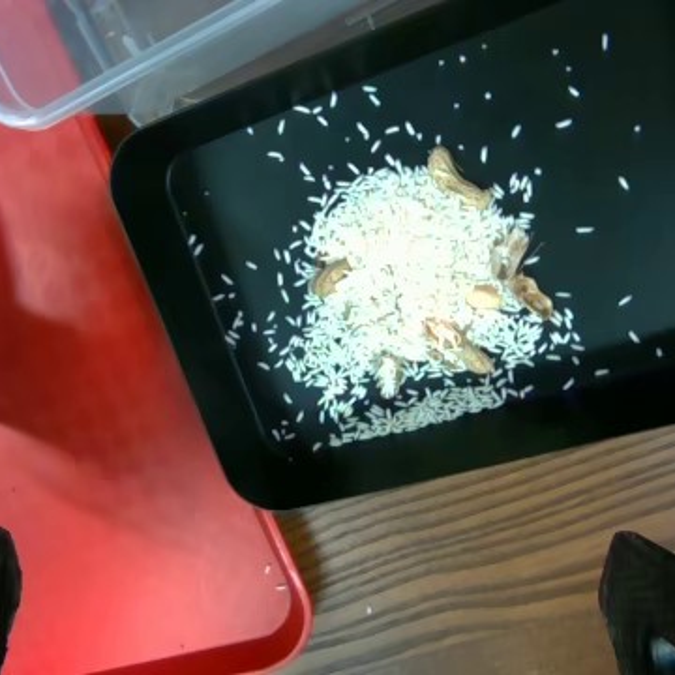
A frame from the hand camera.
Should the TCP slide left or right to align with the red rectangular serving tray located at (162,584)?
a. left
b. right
a
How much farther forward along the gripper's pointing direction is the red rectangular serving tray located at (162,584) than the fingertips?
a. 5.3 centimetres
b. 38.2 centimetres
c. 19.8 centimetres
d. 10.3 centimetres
c
